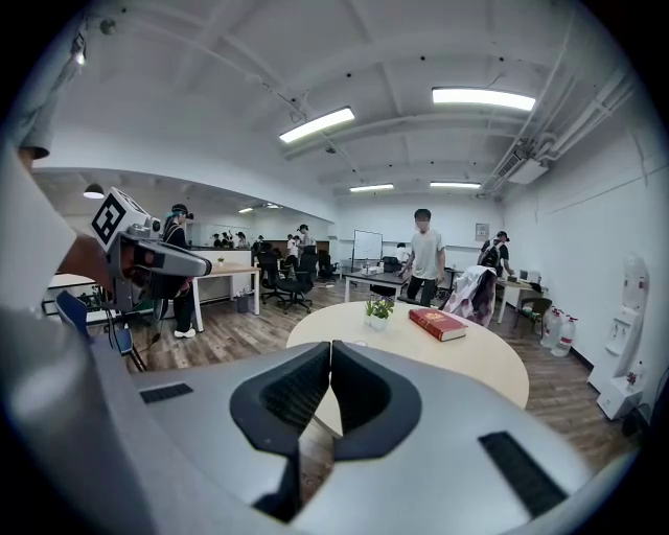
distance between the point at x=388, y=228 and the table located at x=469, y=359: 5.3 m
viewer distance to the point at x=398, y=137: 2.7 m
the table located at x=469, y=359 or the point at x=279, y=146 in front: the table located at x=469, y=359
the point at x=459, y=226 to the point at x=348, y=330 straight line: 5.4 m
